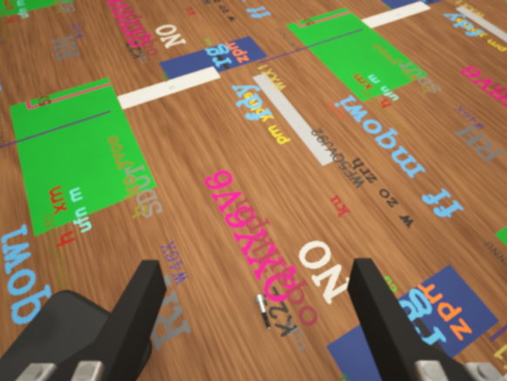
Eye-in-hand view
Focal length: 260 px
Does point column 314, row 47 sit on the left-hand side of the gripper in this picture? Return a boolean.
False
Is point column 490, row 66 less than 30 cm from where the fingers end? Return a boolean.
False
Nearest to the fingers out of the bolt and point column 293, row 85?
bolt
